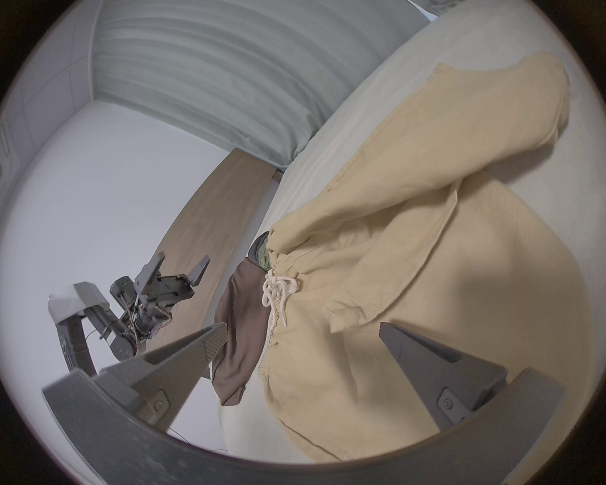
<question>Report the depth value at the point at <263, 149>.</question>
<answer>The camera is 1173mm from the point at <263, 149>.</answer>
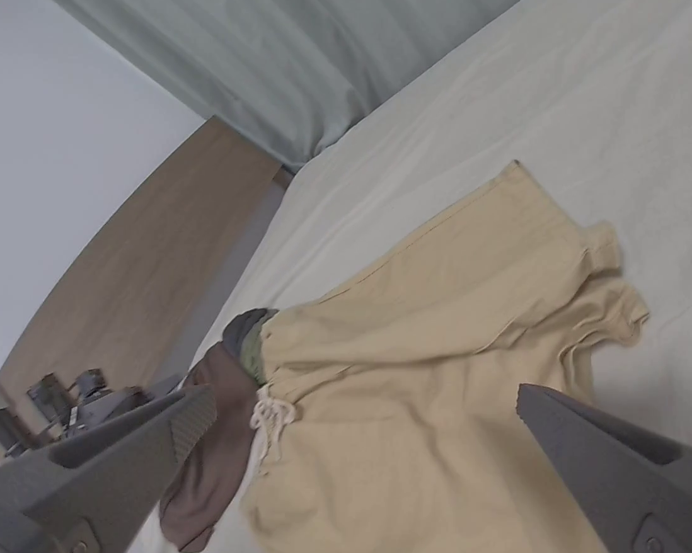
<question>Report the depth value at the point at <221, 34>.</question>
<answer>The camera is 1001mm from the point at <221, 34>.</answer>
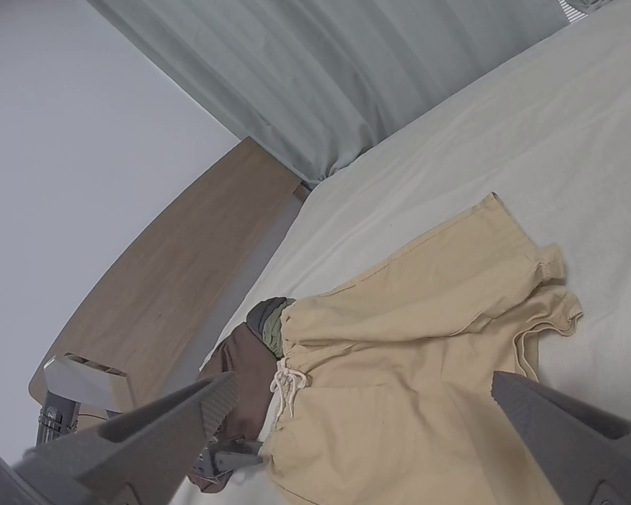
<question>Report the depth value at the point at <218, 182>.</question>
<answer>The camera is 1274mm from the point at <218, 182>.</answer>
